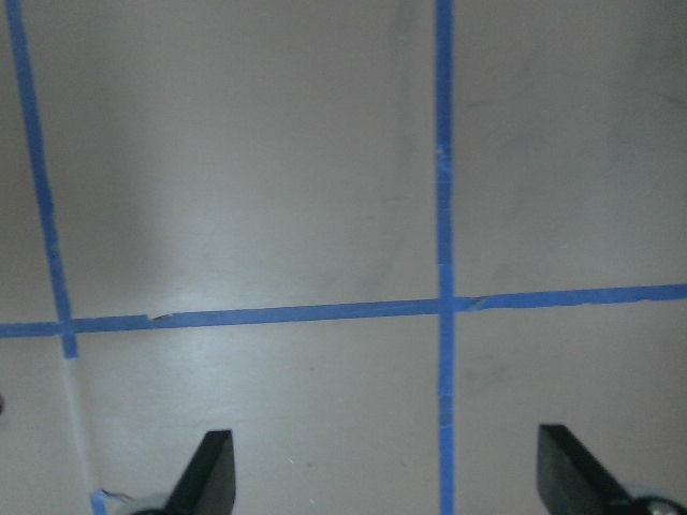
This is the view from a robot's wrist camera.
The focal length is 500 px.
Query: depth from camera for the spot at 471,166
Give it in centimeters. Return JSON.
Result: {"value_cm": 29}
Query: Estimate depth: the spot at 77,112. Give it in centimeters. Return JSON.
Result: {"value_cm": 29}
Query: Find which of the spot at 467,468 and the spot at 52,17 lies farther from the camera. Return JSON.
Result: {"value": "spot at 467,468"}
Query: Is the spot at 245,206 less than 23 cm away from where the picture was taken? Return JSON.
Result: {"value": false}
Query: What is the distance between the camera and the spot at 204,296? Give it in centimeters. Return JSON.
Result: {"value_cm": 32}
